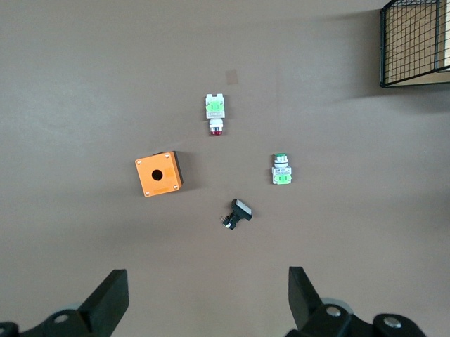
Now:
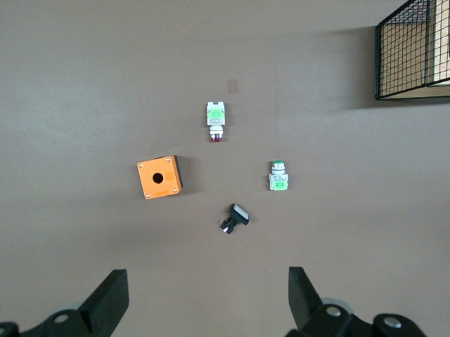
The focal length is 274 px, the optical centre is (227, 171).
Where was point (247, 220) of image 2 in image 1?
[250, 216]
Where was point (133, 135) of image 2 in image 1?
[130, 131]
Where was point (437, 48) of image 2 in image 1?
[448, 30]
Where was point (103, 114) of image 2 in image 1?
[98, 109]
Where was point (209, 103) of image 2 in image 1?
[208, 95]
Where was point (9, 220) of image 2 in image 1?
[6, 222]
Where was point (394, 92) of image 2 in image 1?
[400, 79]
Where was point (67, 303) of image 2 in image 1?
[68, 303]
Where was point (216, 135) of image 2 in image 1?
[216, 129]
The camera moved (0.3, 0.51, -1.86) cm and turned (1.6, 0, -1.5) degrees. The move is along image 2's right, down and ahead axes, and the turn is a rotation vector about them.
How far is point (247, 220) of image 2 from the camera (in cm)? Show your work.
In image 1: (250, 216)
Lens distortion: small
Without the rotation = (250, 216) rotated by (-1.6, 0, 1.5) degrees = (249, 224)
Disparity in y = 224 - 220 = 4 px, too small to triangulate
Depth by eye ≈ 60.1 cm
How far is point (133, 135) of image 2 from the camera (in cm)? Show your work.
In image 1: (130, 131)
Lens distortion: small
Without the rotation = (130, 131) rotated by (-1.6, 0, 1.5) degrees = (131, 136)
Disparity in x = 131 - 133 = -2 px, too small to triangulate
Depth by eye ≈ 60.5 cm
